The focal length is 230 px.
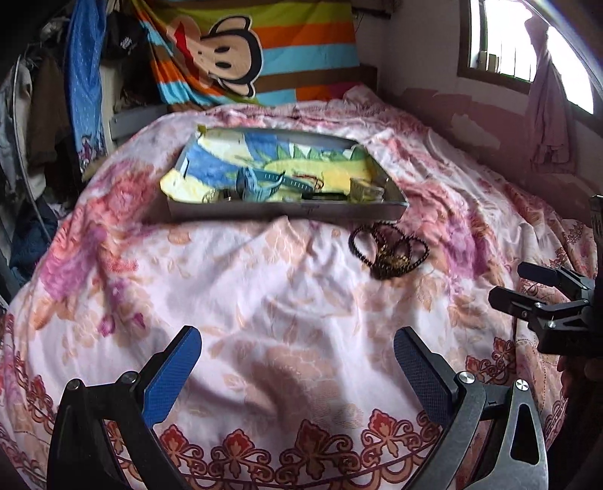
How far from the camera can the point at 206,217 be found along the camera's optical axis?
270mm

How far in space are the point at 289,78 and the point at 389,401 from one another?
1767mm

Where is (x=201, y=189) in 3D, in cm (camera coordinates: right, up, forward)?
(-13.8, 10.5, 29.9)

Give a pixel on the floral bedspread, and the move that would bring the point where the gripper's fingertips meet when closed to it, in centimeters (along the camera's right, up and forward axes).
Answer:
[263, 294], offset (-3.2, 0.5, 8.6)

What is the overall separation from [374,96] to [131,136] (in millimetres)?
1593

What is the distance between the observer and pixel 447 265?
0.805 feet

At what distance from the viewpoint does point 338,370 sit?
0.130 m

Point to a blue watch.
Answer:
(260, 185)

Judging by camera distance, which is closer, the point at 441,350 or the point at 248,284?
the point at 441,350

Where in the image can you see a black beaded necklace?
(388, 250)

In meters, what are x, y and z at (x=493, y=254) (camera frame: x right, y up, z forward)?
(0.300, 0.013, 0.261)

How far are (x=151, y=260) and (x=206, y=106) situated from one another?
49.46 inches

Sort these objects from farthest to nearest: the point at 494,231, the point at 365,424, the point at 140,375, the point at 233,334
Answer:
the point at 494,231 → the point at 233,334 → the point at 365,424 → the point at 140,375

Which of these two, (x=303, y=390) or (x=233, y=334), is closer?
(x=303, y=390)

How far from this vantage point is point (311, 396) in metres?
0.114

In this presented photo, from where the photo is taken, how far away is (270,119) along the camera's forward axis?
3.063 feet

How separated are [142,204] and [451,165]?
90.0 cm

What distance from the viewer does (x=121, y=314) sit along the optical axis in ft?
0.496

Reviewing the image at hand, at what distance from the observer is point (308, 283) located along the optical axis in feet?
0.766

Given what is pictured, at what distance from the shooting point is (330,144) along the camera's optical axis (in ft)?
1.503
